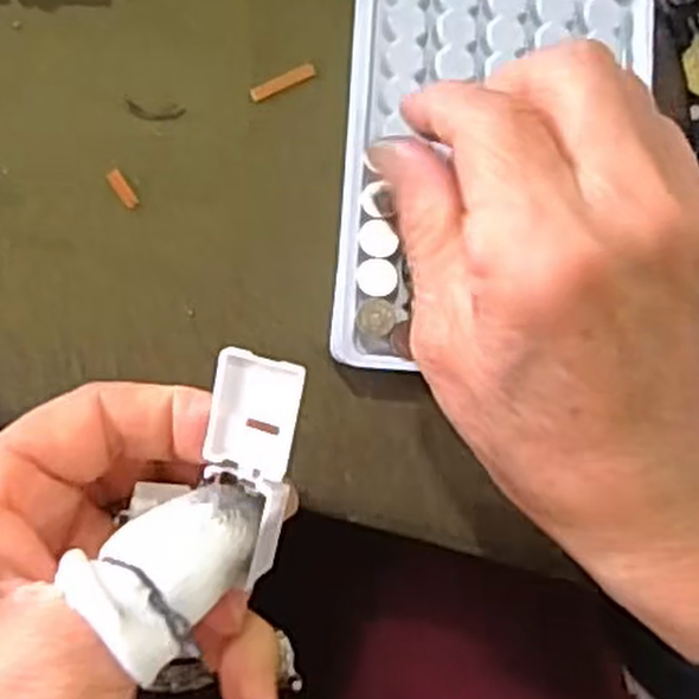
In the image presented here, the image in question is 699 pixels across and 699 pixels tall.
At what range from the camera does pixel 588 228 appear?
209mm

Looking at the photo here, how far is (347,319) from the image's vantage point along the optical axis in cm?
27.7

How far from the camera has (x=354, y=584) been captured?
41.4 centimetres

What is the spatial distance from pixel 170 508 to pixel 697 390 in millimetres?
126

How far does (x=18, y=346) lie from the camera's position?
263 millimetres

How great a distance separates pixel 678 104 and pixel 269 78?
126 millimetres

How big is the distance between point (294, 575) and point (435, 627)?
0.065 metres

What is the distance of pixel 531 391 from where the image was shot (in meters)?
0.223

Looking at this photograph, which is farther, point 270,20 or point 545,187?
point 270,20

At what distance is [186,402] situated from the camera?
0.713 ft

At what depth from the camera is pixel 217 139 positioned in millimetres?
283

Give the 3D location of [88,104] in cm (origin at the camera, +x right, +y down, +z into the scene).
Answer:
(-7.8, -7.3, 27.3)

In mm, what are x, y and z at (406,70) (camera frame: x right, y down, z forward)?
(17, -84, 288)

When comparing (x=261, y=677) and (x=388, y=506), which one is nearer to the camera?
(x=261, y=677)

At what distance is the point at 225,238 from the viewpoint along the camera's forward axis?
282mm

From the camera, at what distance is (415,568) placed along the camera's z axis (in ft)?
1.387

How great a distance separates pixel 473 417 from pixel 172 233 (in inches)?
4.16

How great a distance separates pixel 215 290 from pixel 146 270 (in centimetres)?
2.1

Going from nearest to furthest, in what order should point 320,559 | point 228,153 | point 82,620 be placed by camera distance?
point 82,620 < point 228,153 < point 320,559

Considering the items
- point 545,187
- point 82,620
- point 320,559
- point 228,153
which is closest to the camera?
point 82,620

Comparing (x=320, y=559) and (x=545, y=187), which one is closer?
(x=545, y=187)

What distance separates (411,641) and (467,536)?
0.421 ft

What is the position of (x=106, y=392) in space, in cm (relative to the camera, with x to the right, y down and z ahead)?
(-5.7, 1.0, 21.6)
